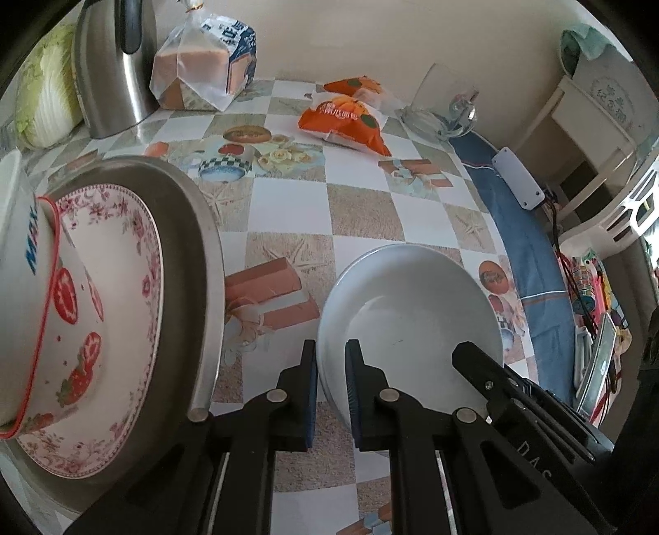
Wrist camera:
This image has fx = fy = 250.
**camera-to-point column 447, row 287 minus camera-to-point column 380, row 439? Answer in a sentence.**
Point column 447, row 287 sits 86 mm further back.

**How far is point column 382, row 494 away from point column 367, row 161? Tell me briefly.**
Just about 307 mm.

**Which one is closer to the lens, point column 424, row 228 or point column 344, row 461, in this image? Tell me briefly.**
Point column 344, row 461, I think.

